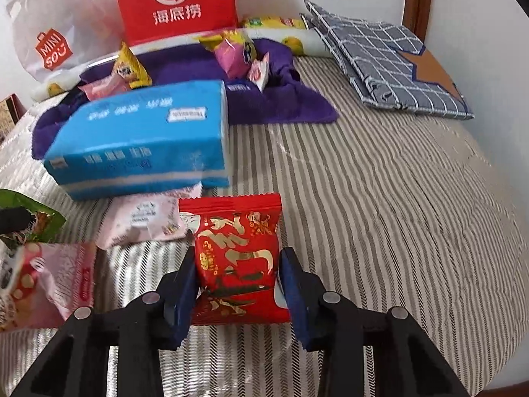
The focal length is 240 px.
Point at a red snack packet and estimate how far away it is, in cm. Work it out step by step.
Position in the image: (234, 230)
Opposite edges: (196, 263), (277, 257)
Size in the image = sqrt((277 - 196)**2 + (263 - 257)**2) = 81 px
True size ~ 3.8 cm
Depth = focal length * true size / size in the image = 240 * 3.8 / 81 = 11.3 cm
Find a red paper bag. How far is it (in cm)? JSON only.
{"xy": [168, 6], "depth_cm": 32.0}
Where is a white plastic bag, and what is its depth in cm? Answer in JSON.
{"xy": [83, 32], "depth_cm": 30.5}
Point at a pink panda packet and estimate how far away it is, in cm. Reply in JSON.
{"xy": [137, 218], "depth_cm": 14.7}
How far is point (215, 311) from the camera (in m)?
0.101
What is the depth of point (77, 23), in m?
0.281
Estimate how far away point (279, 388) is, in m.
0.097
